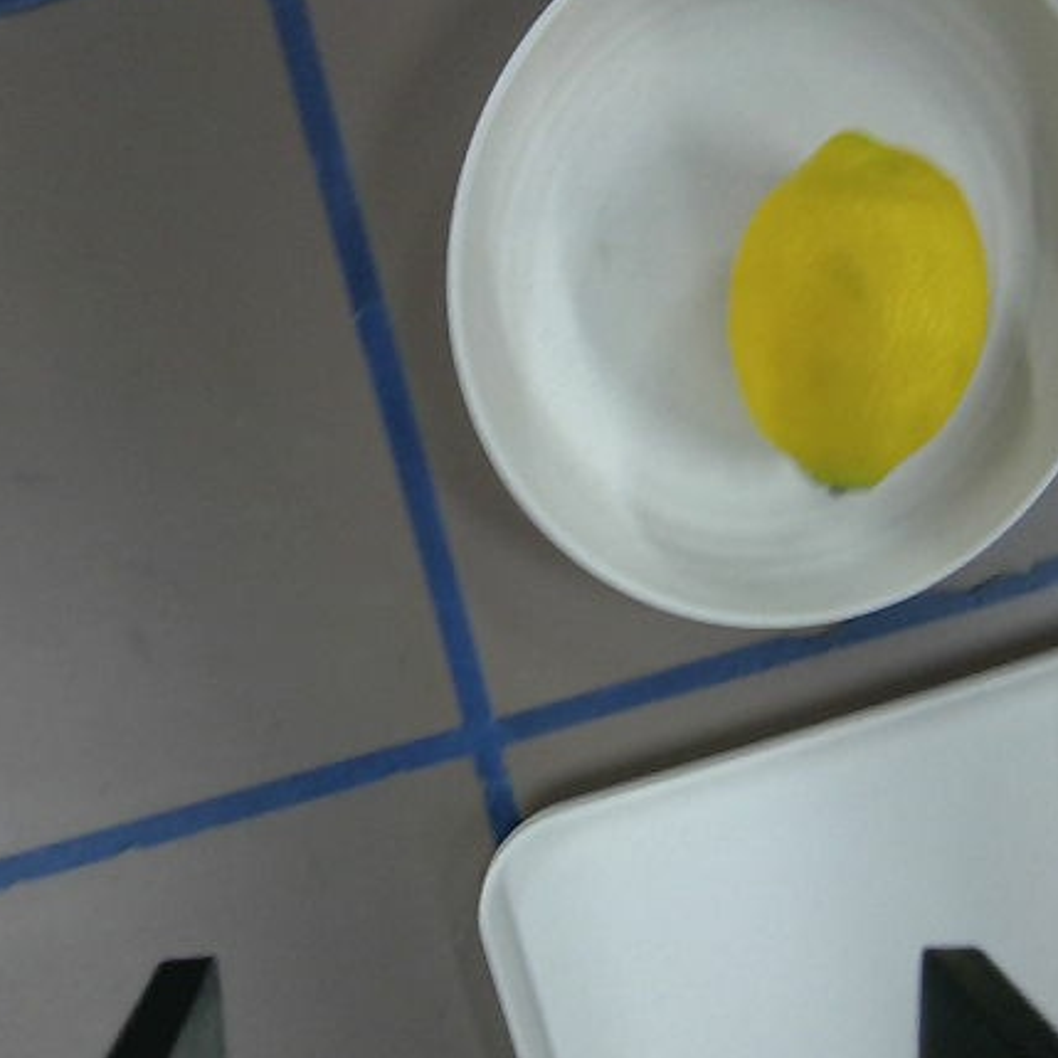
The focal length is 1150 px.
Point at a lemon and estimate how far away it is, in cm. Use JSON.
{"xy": [859, 279], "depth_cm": 28.2}
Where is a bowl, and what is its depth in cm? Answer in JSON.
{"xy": [657, 102], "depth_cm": 32.3}
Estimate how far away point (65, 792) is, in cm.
35.2
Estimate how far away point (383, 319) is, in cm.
33.1
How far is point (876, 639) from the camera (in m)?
0.370
